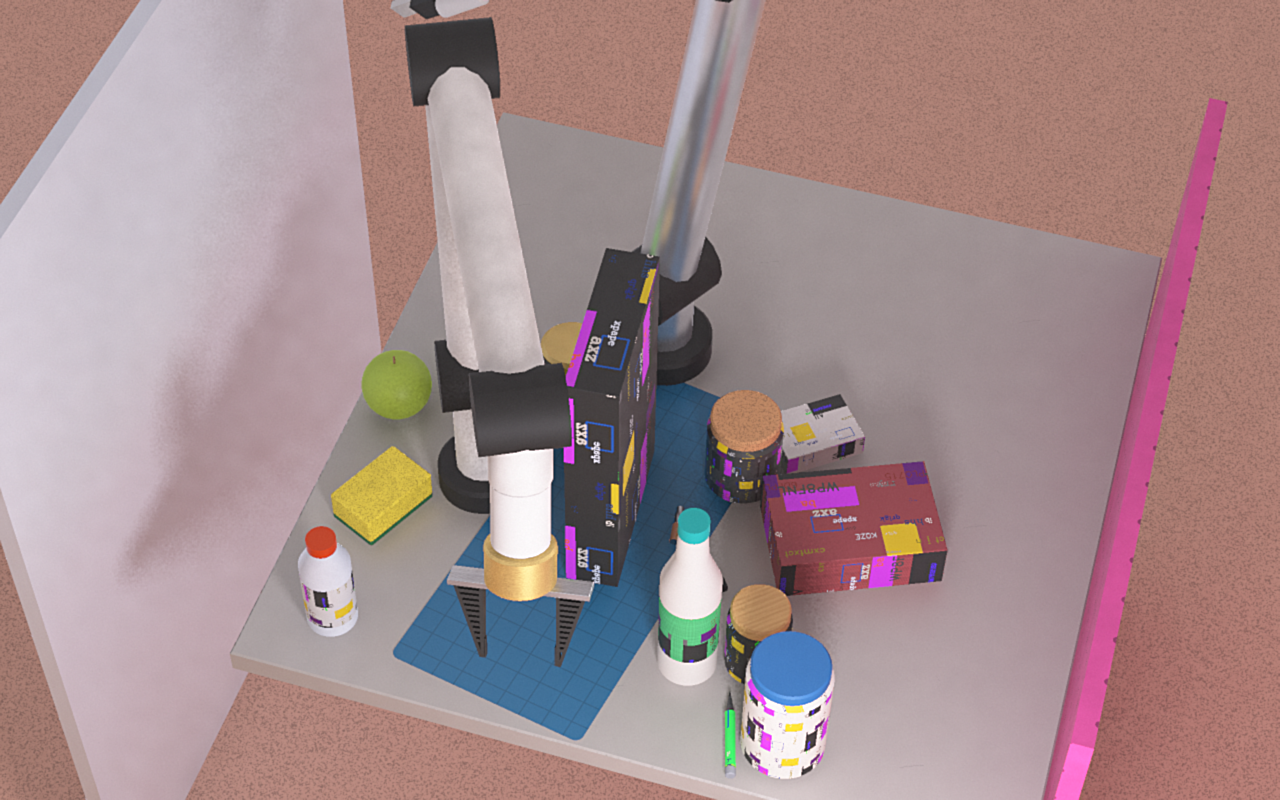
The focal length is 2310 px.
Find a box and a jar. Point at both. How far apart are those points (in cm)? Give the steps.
Box: pixel (852, 528), depth: about 236.1 cm
Jar: pixel (753, 624), depth: about 223.3 cm
Offset across the image: about 13.7 cm
Depth offset = 236.1 - 223.3 = 12.8 cm
Total distance = sqrt(offset across the image^2 + depth offset^2) = sqrt(13.7^2 + 12.8^2) = 18.7 cm
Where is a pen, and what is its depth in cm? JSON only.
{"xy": [730, 740], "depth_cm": 224.8}
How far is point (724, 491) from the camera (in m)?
2.434
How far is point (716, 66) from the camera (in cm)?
216.3
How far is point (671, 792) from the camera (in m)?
2.932
